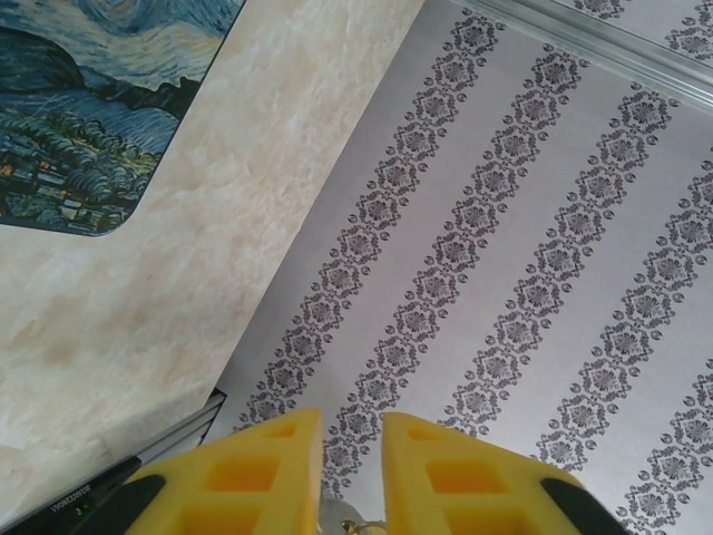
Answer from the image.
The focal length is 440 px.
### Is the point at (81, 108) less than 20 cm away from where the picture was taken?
yes

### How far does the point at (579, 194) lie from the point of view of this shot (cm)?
62.9 cm

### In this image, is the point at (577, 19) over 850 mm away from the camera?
no

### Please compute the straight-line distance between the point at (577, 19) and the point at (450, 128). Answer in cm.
22.6 cm

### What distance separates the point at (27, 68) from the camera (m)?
0.100 m

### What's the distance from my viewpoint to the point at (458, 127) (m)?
0.660 m

